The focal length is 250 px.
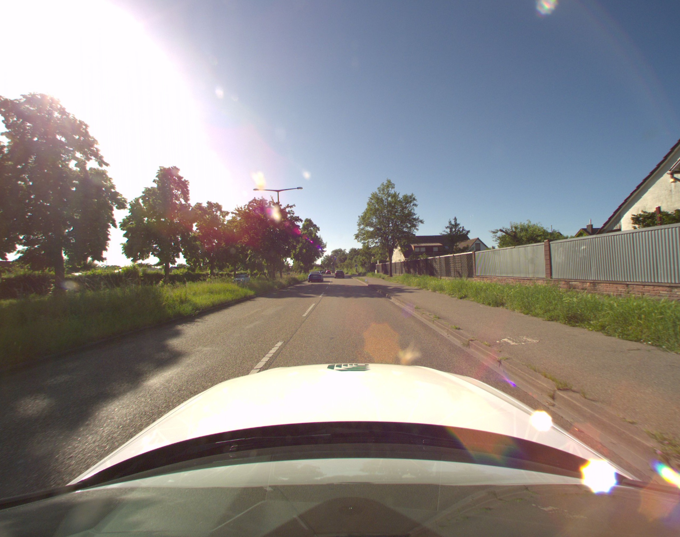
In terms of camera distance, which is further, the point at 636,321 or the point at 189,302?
the point at 189,302

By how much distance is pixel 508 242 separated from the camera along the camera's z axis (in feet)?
45.8

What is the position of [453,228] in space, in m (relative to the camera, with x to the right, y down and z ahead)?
(10.88, -3.78, 25.40)

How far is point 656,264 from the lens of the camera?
23.8 feet

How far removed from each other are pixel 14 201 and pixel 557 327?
2963cm

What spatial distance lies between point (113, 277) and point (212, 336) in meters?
31.1

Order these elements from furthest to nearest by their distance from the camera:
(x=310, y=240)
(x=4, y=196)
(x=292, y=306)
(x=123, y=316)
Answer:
(x=310, y=240) > (x=4, y=196) > (x=292, y=306) > (x=123, y=316)

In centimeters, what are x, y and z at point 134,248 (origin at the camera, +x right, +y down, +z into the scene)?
(-2221, -197, 2695)

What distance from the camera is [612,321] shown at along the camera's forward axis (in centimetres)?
468

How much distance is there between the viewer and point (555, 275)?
35.1ft

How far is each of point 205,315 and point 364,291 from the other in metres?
10.4

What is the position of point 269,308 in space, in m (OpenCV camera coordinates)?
(-3.10, 1.68, 10.42)

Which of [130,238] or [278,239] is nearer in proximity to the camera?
[278,239]

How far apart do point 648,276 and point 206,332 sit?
12.5 meters

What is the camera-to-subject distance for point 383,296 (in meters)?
14.0

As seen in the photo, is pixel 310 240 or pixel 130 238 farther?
pixel 310 240

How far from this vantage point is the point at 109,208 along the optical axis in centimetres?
2200

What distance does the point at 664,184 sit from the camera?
1133 centimetres

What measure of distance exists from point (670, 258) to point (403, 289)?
1088 cm

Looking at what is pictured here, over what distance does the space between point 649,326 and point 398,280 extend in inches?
740

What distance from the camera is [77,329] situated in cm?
528

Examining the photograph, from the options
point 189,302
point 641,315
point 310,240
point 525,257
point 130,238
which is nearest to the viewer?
point 641,315

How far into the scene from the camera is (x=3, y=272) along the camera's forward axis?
16.4 m
